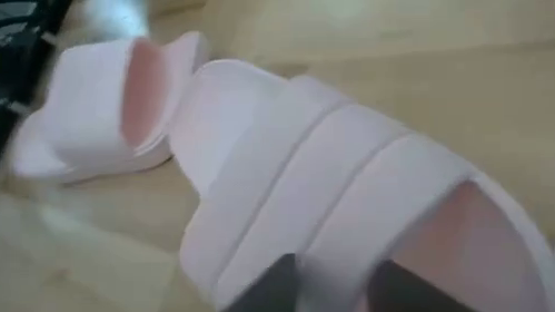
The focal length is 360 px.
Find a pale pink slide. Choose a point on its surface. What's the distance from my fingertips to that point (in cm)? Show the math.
Where the fingertips would meet: at (337, 264), depth ≈ 10.9 cm
Pale pink slide: at (93, 135), depth ≈ 26.8 cm
Ahead = object depth - fingertip depth = 26.8 - 10.9 = 15.9 cm
Right of the fingertips ≈ -16.7 cm
Down from the fingertips ≈ -6.9 cm
Total distance = √(ahead² + right² + down²) = √(15.9² + (-16.7)² + (-6.9)²) = 24.1 cm
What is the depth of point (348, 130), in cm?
11.1
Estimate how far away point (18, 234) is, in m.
0.432
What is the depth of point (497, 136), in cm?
16.7
